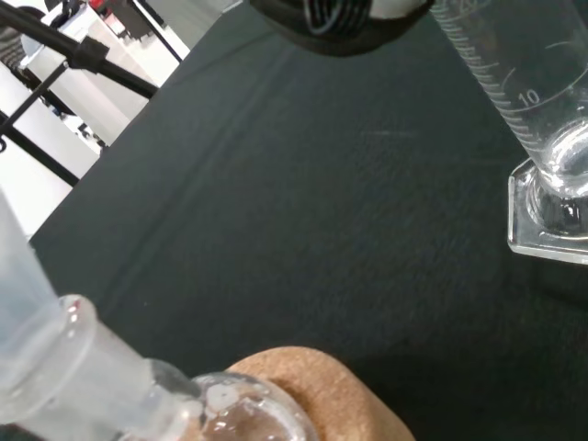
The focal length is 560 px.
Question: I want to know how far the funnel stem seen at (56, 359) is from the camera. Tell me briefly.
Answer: 10.1 cm or so.

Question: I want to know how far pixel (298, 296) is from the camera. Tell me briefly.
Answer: 22.8 cm or so.

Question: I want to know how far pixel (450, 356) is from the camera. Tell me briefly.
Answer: 16.4 cm or so.

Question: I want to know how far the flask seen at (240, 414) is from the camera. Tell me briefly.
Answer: 13.2 cm or so.

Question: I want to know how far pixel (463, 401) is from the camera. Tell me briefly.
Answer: 15.2 cm or so.

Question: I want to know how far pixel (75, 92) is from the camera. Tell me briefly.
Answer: 262.9 cm or so.

